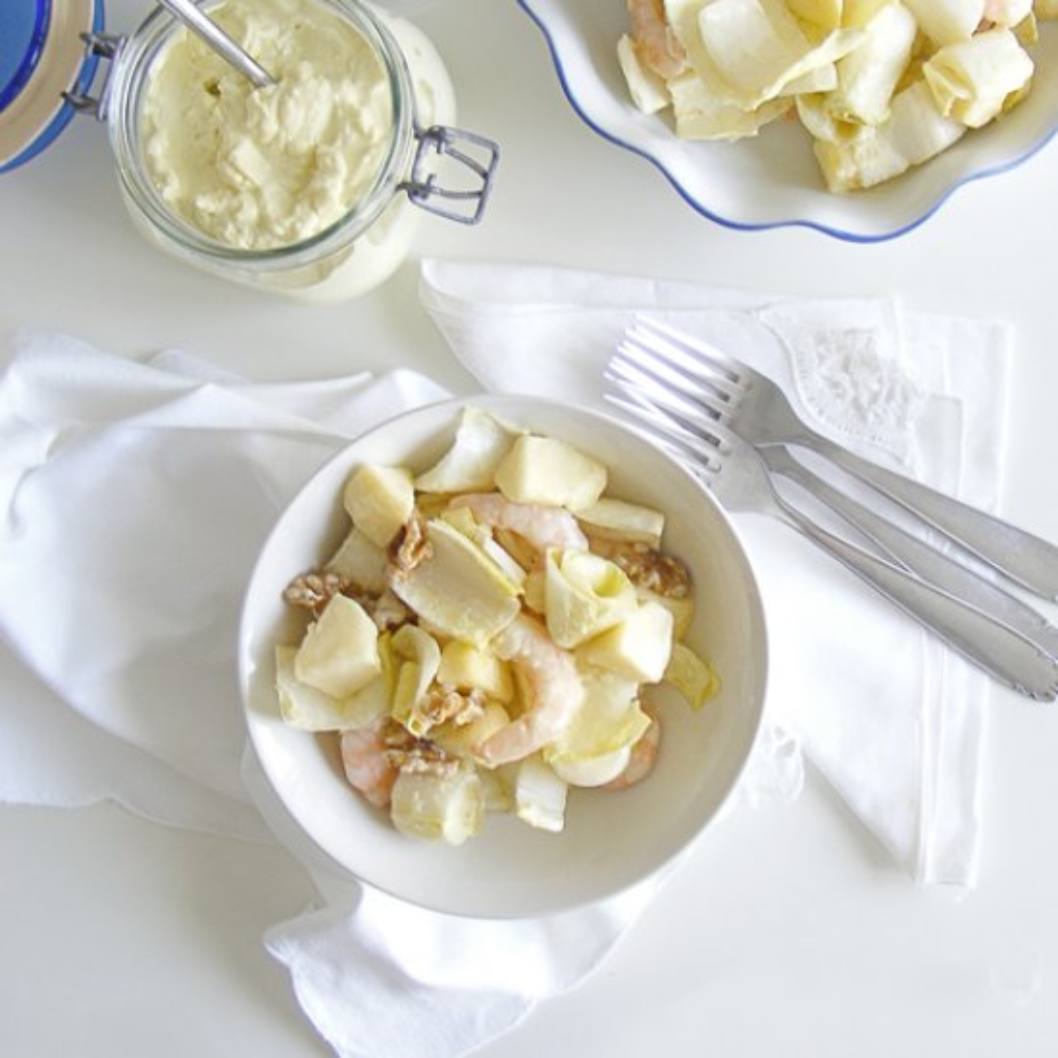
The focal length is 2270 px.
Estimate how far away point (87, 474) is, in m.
0.73
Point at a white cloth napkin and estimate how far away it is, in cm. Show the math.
Position in the image: (808, 603)
Edge pixels: (647, 279), (976, 874)
Span in pixels = sqrt((976 - 647)^2 + (874 - 279)^2) = 680 px
Actual span: about 22.0 cm
Distance from the camera = focal length * actual span / span in pixels = 2270 * 22.0 / 680 = 73.4 cm
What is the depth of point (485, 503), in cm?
67.2
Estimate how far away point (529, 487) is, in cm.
66.3
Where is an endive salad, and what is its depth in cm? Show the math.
Position in the image: (491, 633)
Edge pixels: (341, 753), (656, 510)
Span in pixels = sqrt((656 - 341)^2 + (753 - 510)^2) = 398 px
Actual span: about 11.7 cm
Distance from the camera = focal length * actual span / span in pixels = 2270 * 11.7 / 398 = 66.7 cm
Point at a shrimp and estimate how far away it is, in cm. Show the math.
Position in the image: (539, 693)
Edge pixels: (520, 758), (543, 628)
Span in pixels = sqrt((543 - 520)^2 + (758 - 628)^2) = 132 px
Actual span: about 3.8 cm
Distance from the camera = focal length * actual span / span in pixels = 2270 * 3.8 / 132 = 65.3 cm
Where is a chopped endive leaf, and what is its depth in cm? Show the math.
Position in the image: (889, 143)
Edge pixels: (824, 176), (941, 114)
Span in pixels = sqrt((941 - 824)^2 + (176 - 114)^2) = 132 px
Actual span: about 4.1 cm
Distance from the camera = focal length * actual span / span in pixels = 2270 * 4.1 / 132 = 70.5 cm
